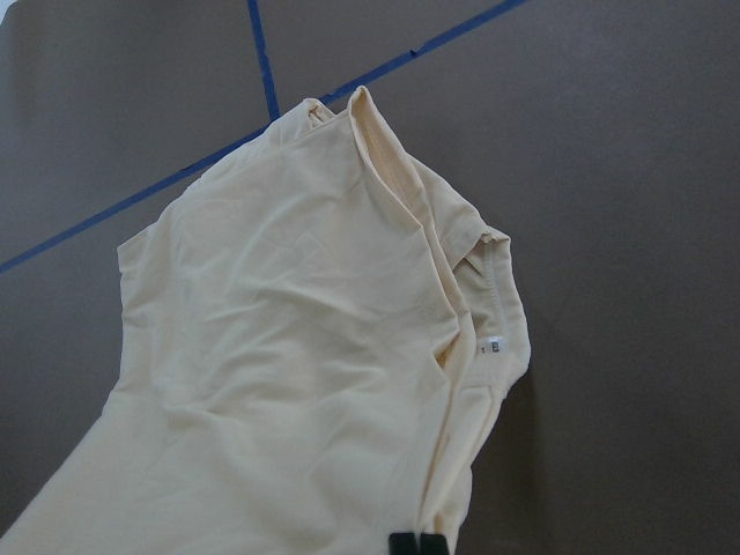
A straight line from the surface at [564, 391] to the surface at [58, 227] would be 493 mm long.
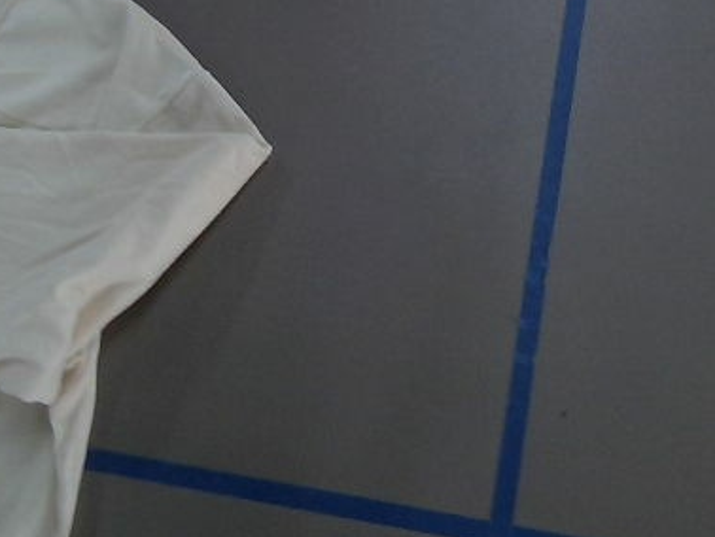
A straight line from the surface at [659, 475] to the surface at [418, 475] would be 107 mm long.
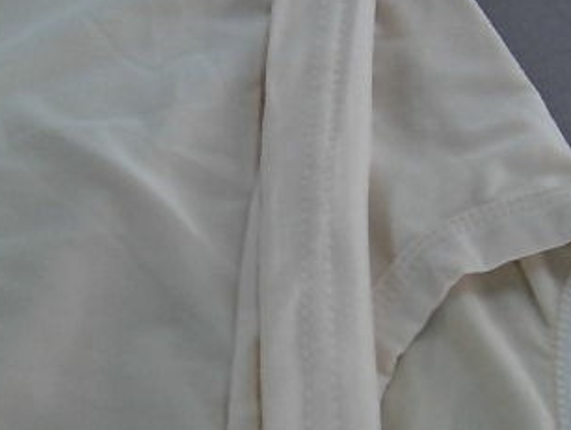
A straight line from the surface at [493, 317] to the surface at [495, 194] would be 38 mm long.
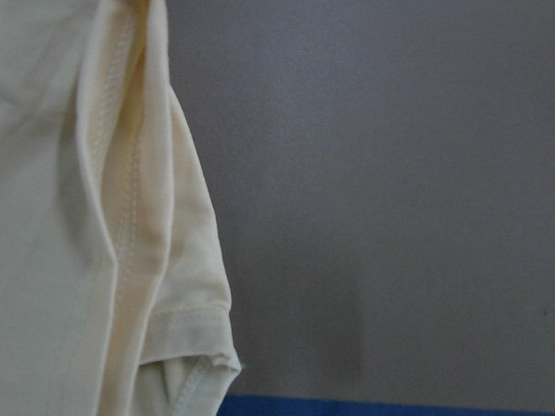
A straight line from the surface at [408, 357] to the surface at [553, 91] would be 181 mm long.
